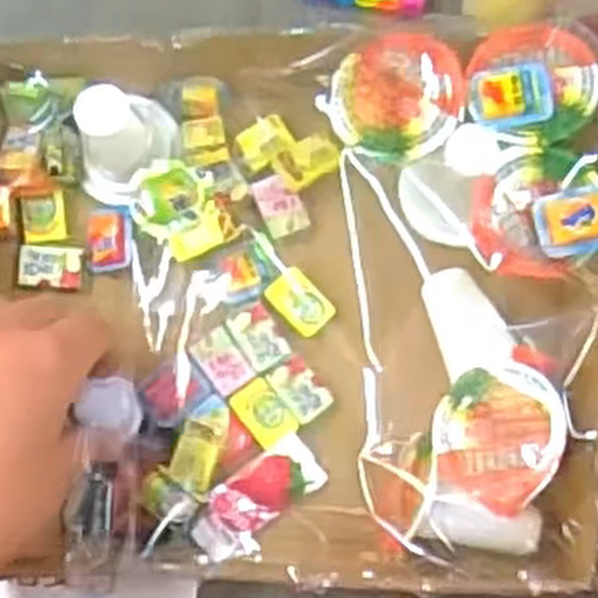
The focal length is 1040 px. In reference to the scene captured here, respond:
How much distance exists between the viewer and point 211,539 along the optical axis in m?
0.396

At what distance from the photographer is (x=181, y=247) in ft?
1.325

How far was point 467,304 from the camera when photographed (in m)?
0.400

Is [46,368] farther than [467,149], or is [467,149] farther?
[467,149]

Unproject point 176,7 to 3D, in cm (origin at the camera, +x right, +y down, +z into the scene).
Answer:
(-5.3, -12.3, 45.2)

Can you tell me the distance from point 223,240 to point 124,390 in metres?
0.071

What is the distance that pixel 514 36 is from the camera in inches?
15.31

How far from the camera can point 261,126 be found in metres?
0.426

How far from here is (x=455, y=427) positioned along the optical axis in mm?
369

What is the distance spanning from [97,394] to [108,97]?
11.3 centimetres

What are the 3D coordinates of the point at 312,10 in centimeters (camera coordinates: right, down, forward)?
(0.5, -12.0, 44.6)

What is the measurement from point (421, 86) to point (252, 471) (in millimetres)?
156

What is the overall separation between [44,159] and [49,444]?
130 mm

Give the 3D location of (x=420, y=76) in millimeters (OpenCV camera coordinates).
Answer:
(43, -79, 379)

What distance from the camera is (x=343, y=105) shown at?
38.4 cm

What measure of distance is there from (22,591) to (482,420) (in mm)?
192

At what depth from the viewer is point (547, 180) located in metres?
0.370

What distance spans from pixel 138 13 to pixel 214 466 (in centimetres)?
19.8

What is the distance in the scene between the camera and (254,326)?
1.355 feet
